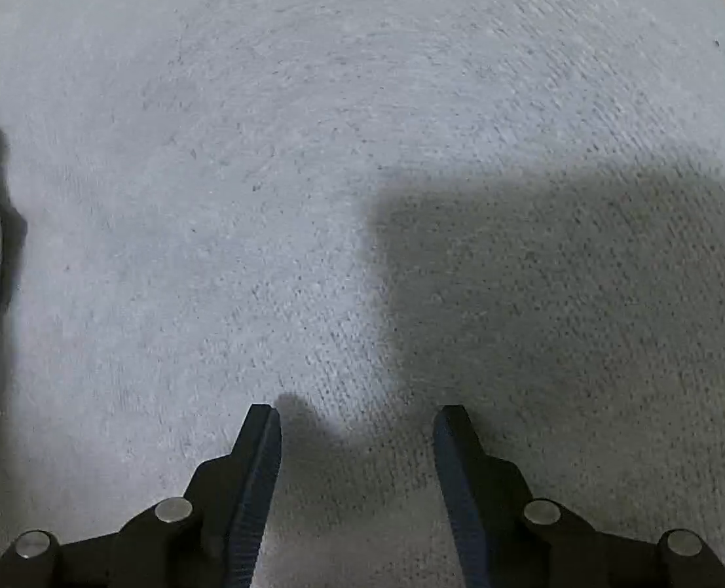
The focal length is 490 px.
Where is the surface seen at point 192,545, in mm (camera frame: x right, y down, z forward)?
(-25, 37, 61)

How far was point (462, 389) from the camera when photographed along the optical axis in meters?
0.119

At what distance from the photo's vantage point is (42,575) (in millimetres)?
49

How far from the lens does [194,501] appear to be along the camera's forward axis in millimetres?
69

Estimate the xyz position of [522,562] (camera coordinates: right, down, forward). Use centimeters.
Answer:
(2.2, 3.7, 5.7)

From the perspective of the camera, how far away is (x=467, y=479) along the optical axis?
0.074 meters

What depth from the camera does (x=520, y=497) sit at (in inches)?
2.75

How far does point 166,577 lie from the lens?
5.2 centimetres

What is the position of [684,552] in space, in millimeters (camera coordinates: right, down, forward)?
(47, 38, 52)

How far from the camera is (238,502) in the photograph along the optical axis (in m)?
0.070

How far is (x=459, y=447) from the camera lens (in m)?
0.083

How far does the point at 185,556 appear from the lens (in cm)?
5.8
